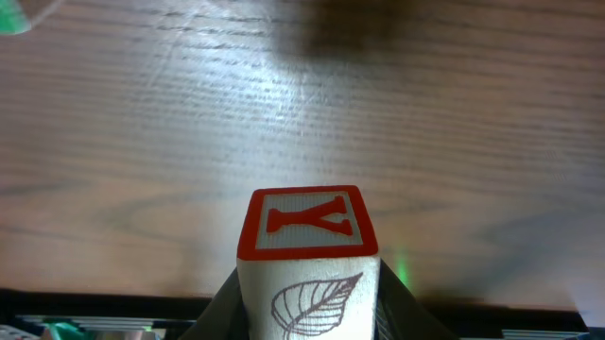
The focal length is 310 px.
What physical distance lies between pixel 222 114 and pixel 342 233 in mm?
70

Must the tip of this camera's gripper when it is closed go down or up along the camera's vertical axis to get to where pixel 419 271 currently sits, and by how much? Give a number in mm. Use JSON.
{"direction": "down", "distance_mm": 47}

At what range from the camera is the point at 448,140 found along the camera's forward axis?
12.8cm

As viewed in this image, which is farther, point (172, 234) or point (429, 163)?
point (172, 234)

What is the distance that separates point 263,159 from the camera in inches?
5.43

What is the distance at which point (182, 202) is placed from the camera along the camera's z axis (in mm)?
167

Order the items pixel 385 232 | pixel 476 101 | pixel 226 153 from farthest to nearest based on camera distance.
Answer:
1. pixel 385 232
2. pixel 226 153
3. pixel 476 101

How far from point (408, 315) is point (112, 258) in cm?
23.6

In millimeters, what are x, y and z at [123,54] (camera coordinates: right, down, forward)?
(-57, -37, 98)

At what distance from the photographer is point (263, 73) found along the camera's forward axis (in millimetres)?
103

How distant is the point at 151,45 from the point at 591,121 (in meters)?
0.163

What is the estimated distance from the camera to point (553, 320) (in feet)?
1.062

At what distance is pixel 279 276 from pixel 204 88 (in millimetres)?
72

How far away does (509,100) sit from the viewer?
0.364 ft

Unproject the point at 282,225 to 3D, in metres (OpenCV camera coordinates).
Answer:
(-0.004, 0.014, 0.075)

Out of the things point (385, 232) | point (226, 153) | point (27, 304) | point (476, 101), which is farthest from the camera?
point (27, 304)

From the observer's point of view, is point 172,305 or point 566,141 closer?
point 566,141

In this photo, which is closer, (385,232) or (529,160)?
(529,160)

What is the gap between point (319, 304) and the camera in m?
0.071

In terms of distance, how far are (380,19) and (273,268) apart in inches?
2.95

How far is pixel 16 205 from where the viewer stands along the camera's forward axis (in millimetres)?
170

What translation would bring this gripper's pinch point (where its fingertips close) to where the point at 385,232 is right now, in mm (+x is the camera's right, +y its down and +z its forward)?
(54, 5, 96)

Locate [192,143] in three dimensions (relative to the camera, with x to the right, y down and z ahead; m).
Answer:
(-0.045, -0.011, 0.130)

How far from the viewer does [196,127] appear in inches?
4.85

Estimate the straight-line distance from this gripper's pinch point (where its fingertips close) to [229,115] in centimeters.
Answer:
6.6

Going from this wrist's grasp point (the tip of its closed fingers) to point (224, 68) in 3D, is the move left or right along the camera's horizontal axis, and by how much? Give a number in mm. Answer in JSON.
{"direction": "left", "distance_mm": 25}

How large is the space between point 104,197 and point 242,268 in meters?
0.133
